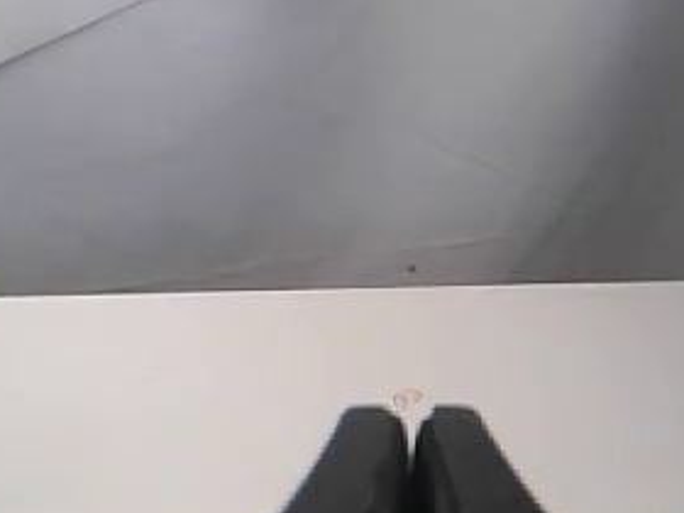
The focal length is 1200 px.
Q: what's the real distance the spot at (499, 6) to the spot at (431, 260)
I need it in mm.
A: 234 millimeters
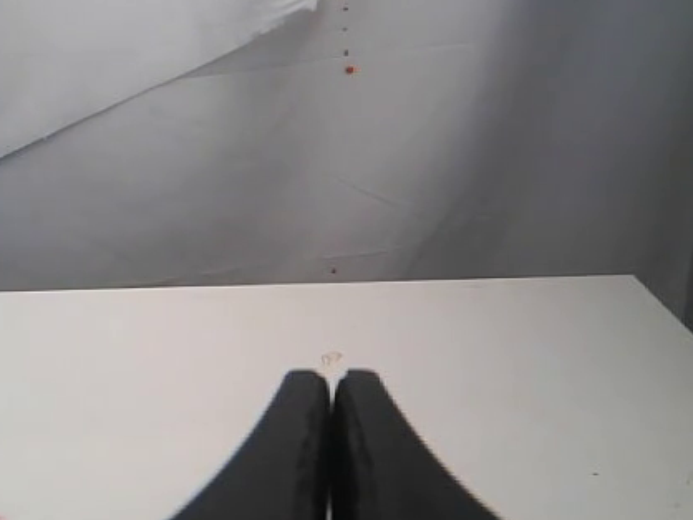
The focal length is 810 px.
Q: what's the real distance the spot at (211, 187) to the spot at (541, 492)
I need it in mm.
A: 648 millimeters
